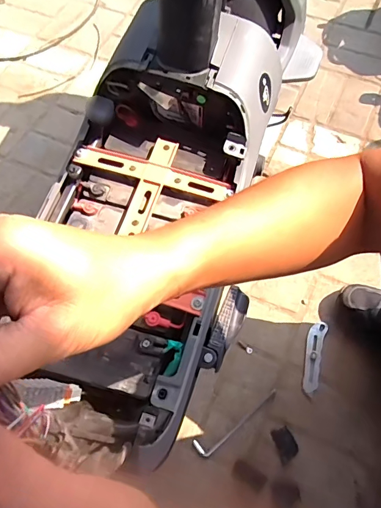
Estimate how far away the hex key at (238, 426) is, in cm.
72.4
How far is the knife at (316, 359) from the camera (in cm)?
76.4
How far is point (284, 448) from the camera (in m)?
0.69
